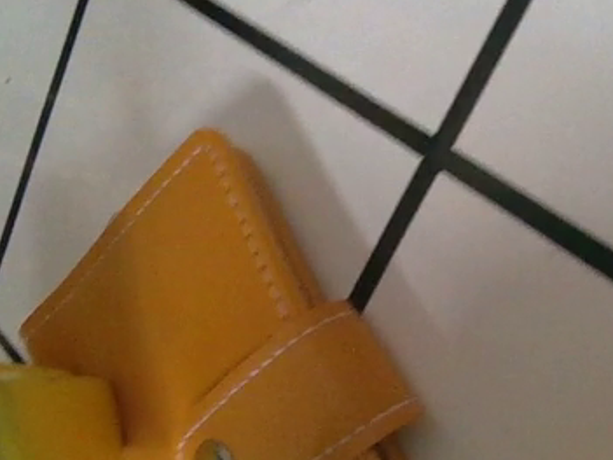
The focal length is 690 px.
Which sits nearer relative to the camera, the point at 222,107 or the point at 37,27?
the point at 222,107

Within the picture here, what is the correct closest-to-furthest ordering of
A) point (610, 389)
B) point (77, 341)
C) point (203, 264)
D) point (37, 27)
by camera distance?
point (610, 389)
point (203, 264)
point (77, 341)
point (37, 27)

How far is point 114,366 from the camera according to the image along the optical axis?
0.443 feet

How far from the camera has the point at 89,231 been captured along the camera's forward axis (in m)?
0.16

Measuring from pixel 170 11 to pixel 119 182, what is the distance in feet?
0.12

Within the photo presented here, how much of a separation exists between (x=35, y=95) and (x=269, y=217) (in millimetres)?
90

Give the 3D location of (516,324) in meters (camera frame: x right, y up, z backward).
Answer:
(0.031, -0.014, -0.098)

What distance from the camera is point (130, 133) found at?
0.16m

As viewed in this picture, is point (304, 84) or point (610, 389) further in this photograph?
point (304, 84)

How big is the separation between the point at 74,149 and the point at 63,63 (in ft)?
0.07

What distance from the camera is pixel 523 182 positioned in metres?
0.10

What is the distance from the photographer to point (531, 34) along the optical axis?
0.10m

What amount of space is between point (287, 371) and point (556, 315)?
0.04m

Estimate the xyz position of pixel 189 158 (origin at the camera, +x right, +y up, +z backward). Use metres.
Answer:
(-0.020, 0.012, -0.123)

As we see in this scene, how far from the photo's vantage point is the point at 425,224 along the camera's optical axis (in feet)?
0.36

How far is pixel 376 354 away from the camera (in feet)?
0.35

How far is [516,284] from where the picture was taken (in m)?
0.10

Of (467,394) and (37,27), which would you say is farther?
(37,27)

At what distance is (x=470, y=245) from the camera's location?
10.4cm

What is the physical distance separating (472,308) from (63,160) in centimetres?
11.0

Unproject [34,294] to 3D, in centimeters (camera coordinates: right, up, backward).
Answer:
(-6.7, -1.6, -17.8)

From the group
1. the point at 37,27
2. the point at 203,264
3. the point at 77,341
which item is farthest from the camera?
the point at 37,27

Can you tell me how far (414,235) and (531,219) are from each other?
2.0 centimetres
